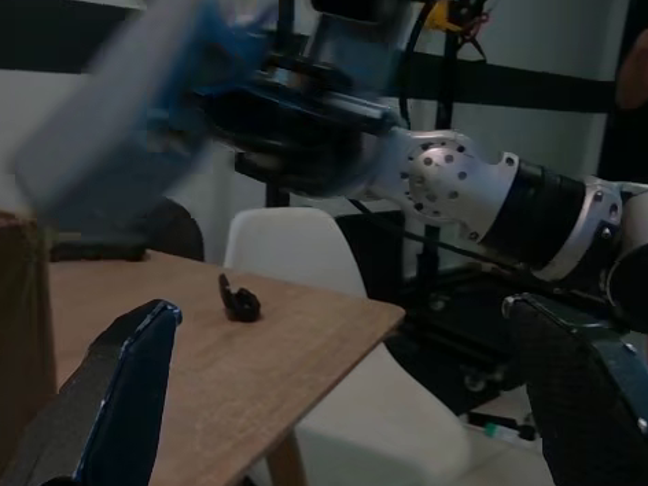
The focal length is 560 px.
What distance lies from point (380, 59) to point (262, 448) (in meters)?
0.291

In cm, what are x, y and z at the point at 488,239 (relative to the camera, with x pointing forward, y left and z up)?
(33.1, -9.5, 0.2)

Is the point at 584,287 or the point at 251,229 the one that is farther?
the point at 251,229

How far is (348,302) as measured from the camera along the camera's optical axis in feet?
2.497

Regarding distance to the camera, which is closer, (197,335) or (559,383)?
(559,383)

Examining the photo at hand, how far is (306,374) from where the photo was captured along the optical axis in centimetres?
54.6

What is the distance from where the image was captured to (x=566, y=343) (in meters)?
0.089

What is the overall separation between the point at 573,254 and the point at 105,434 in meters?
0.307

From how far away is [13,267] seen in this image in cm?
28.4

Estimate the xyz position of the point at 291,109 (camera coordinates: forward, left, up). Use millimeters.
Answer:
(247, 14, 60)

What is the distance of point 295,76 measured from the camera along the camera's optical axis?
0.844 ft

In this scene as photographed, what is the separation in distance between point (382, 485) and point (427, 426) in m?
0.174

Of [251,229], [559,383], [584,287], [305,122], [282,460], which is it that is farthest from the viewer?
[251,229]

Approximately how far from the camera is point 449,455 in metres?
0.926

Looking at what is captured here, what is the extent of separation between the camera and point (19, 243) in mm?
285

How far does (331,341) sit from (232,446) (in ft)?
0.767

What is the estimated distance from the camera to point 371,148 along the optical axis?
12.17 inches

